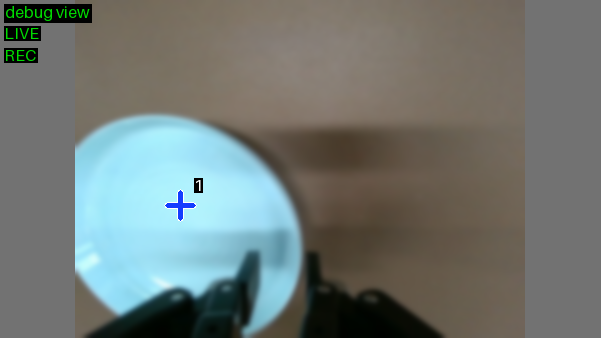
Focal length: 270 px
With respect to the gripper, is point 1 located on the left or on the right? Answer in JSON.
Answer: {"result": "left"}
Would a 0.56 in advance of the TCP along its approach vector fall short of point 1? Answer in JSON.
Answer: {"result": true}
